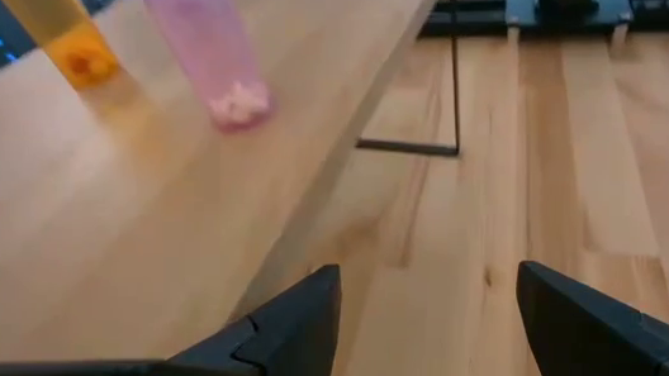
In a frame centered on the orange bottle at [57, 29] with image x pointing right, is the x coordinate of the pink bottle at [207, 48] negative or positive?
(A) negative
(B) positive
(B)
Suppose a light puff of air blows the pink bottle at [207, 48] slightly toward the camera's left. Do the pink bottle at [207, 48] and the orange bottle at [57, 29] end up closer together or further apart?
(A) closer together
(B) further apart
(A)
